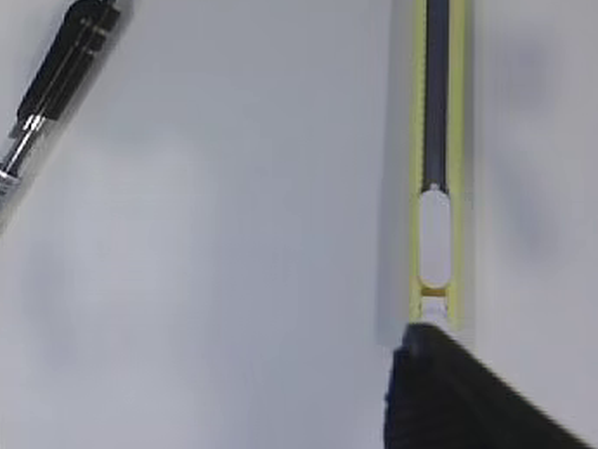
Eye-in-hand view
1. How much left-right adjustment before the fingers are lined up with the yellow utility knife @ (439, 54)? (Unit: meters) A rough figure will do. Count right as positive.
0.08
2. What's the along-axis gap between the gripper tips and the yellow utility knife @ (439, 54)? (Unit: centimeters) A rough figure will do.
14
